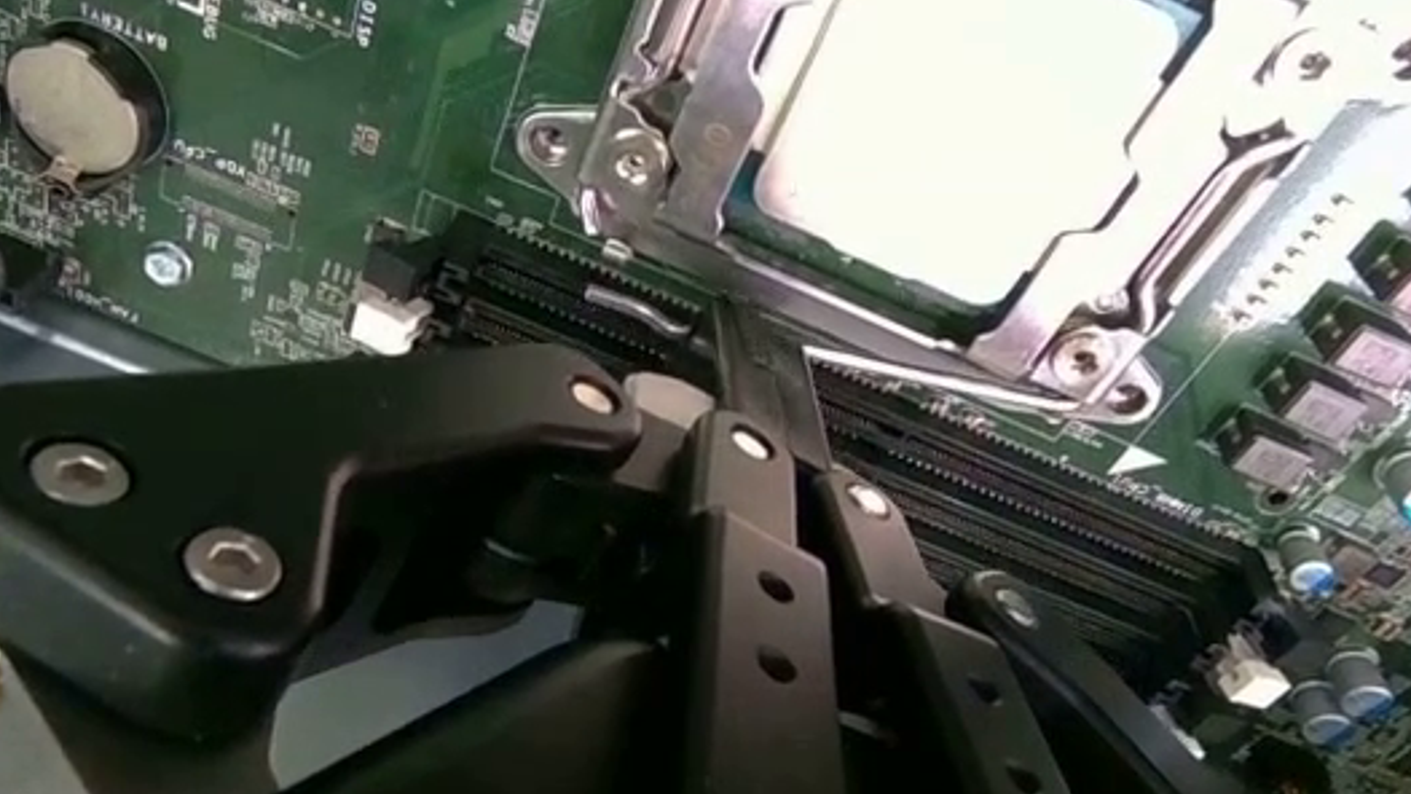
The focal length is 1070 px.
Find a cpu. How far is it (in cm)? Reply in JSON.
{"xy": [972, 63], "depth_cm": 12.9}
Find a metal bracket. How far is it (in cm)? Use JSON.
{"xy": [690, 63], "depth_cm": 13.7}
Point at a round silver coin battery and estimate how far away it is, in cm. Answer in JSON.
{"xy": [76, 105], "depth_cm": 15.3}
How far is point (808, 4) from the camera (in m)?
0.129
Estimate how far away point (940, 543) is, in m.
0.182
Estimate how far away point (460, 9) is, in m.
0.143
